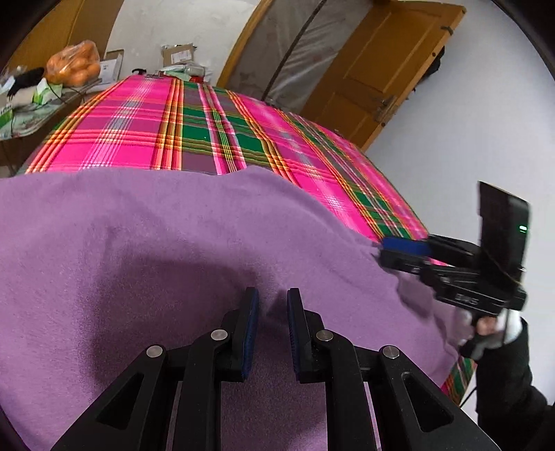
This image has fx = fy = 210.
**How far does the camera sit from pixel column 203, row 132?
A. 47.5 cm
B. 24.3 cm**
B

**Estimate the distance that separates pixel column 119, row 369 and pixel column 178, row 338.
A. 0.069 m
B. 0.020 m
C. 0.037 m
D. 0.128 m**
C

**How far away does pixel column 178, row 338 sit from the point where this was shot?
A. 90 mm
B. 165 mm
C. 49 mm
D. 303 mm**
A

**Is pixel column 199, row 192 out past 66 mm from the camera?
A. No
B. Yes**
B

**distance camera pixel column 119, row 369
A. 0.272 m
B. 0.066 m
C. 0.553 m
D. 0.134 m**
B

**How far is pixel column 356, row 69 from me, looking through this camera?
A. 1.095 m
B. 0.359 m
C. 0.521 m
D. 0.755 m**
A

